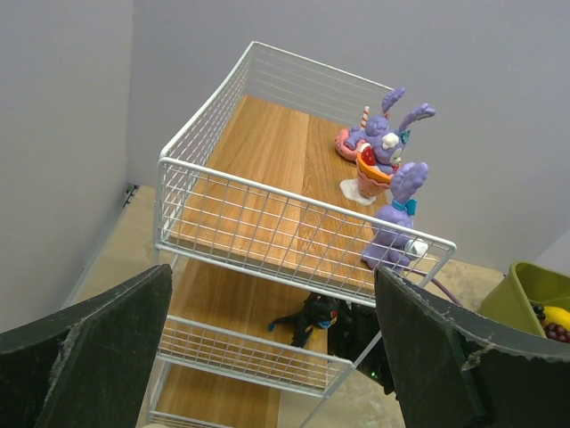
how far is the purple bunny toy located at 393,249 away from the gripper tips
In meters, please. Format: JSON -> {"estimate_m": 0.138}
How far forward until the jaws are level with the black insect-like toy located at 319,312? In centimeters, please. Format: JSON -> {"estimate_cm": 9.5}
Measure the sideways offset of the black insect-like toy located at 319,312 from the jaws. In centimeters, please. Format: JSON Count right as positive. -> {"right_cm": 4.0}
